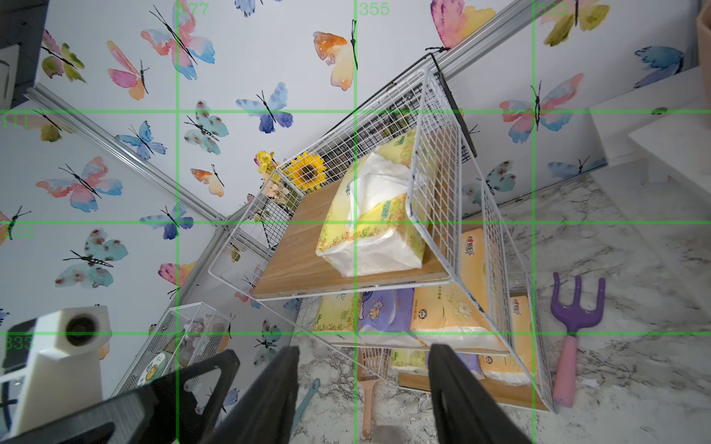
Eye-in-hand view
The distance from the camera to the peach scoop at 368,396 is 581 mm.
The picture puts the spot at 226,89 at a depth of 584 mm.
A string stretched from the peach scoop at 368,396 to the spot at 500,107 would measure 678 mm.
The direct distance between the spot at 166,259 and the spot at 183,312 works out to 196 mm.
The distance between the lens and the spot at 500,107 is 540 mm.
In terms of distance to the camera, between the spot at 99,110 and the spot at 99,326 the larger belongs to the spot at 99,110.
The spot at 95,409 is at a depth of 153 mm.
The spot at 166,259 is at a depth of 750 mm.
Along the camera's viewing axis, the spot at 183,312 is 650 mm out.
